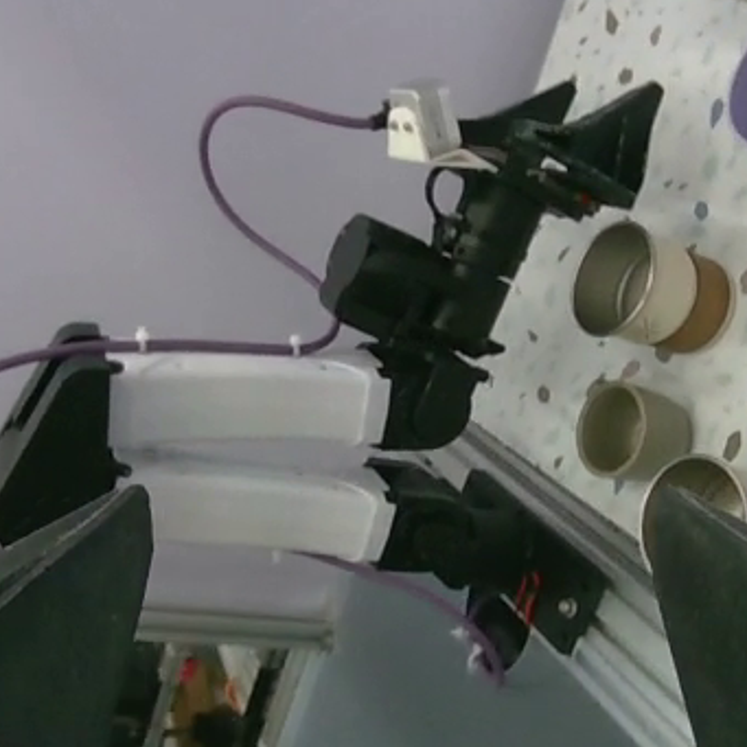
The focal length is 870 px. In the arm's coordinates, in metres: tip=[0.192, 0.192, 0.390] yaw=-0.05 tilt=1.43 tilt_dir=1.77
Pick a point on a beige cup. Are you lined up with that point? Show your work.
Beige cup: at (660, 292)
Where the gripper would land if lowered vertically: right of the image
Offset right in the image ≈ -0.197 m
Offset up in the image ≈ 0.225 m
Image right, in the arm's axes = (cos(yaw), sin(yaw)) = (cos(-0.05), sin(-0.05)) = (0.999, -0.050)
Image up, in the arm's axes = (-sin(yaw), cos(yaw)) = (0.050, 0.999)
Move = offset right × image right + offset up × image up = -0.197 × (0.999, -0.050) + 0.225 × (0.050, 0.999) = (-0.186, 0.235) m
Target = tip + move = (0.192, 0.192) + (-0.186, 0.235) = (0.006, 0.427) m
Distance to move = √((-0.186)² + 0.235²) = 0.300 m
Lined up (within 0.02 m)? 0.300 ≥ 0.02, so no
